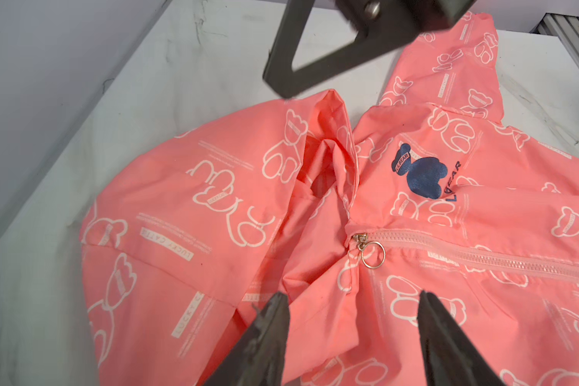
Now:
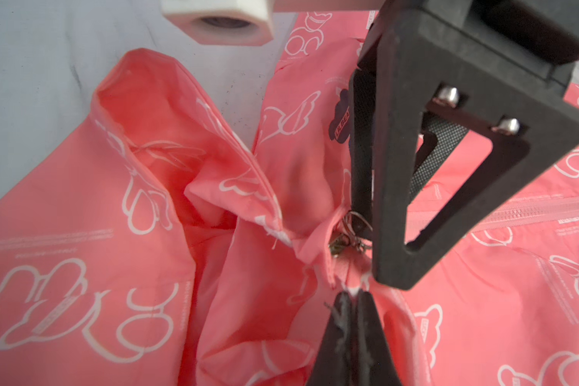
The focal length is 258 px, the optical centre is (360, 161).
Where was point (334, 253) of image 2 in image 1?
moved
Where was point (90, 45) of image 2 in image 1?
[196, 121]
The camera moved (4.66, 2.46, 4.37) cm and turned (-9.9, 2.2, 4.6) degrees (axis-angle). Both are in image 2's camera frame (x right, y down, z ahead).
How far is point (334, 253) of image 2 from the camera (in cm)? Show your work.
Same point in image 1: it moved, so can't triangulate
Depth ~ 11.0 cm
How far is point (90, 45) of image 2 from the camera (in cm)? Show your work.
Same point in image 1: (196, 121)
Lens distortion: small, but non-square pixels can throw off triangulation
Depth ~ 24.6 cm
